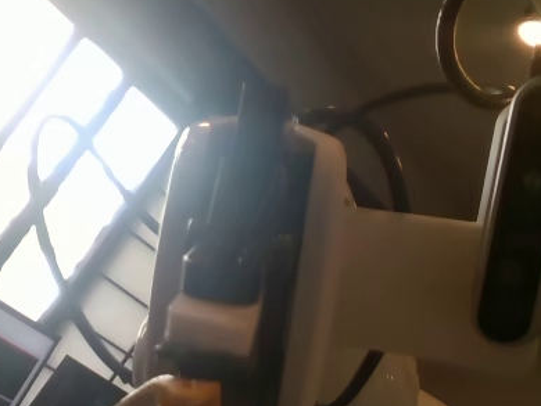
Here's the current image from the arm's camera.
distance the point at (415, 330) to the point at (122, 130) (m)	3.240
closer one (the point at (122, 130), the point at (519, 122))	point at (519, 122)
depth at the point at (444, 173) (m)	3.165
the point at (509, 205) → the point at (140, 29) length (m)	2.883
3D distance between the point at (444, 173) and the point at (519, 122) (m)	3.017
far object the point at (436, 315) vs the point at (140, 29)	point at (140, 29)
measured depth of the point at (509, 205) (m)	0.208
